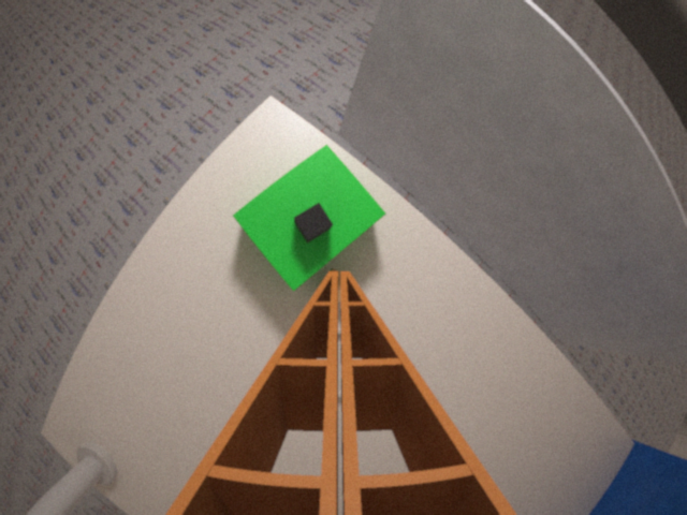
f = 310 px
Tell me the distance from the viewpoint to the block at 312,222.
34.4 cm
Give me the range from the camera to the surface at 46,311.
88.9 cm
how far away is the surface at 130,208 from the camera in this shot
99.6 cm
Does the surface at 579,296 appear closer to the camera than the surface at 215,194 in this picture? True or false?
False
